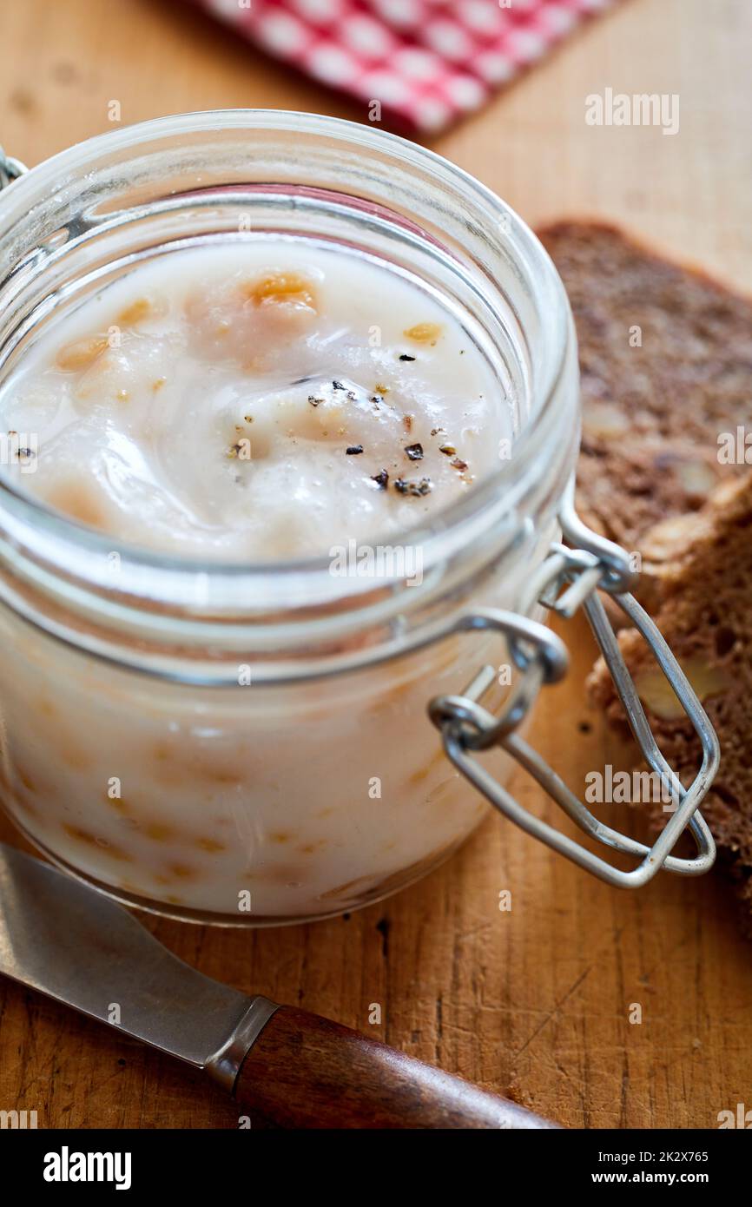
Give me the depth of the wooden knife handle. Report lengths in inches. Just the number.
Answer:
10.7
Based on this photo, what's the distance between the wooden knife handle at (358,1083) and the metal wire clasp at (548,665)? Report lengths in inches. Just the number.
Answer:
2.7
At what distance from the camera does the metal wire clasp at (548,665) appear? Report lengths in inches. Just the number.
Answer:
9.6
width of the metal wire clasp at (548,665)? Report lengths in inches. Just the number.
Answer:
1.3
